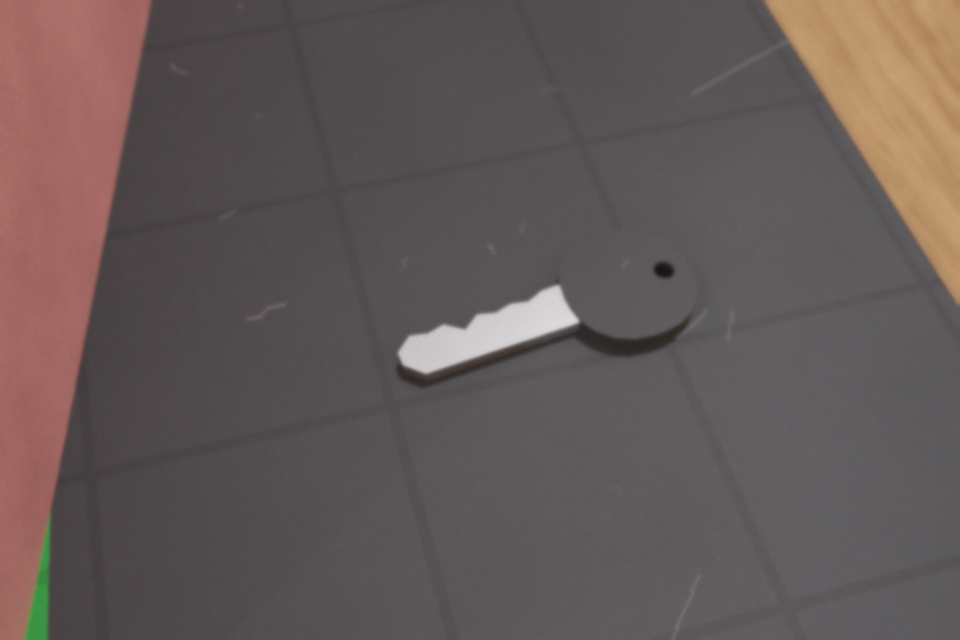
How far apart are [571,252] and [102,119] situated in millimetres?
93

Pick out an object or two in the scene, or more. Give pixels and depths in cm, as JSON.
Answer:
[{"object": "key", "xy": [583, 300], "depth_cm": 20.1}]

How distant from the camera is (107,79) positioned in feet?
0.71

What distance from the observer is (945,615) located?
0.563 ft

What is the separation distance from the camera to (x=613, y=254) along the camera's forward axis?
0.21 m

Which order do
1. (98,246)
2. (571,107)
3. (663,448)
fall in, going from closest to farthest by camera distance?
(663,448), (98,246), (571,107)

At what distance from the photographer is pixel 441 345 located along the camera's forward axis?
196 mm

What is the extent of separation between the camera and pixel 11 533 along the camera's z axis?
0.539ft

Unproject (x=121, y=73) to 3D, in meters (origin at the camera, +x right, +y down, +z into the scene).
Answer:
(-0.073, -0.050, 0.227)

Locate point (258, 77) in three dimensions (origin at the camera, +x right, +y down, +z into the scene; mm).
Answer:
(-47, -52, 239)

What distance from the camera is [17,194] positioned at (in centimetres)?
17.0

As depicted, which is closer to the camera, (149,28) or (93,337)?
(93,337)

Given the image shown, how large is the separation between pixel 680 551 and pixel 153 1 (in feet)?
0.55

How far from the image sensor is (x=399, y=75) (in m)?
0.24

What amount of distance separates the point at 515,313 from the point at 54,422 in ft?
0.26

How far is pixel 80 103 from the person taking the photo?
0.659 ft

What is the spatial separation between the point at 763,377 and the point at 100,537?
114 millimetres
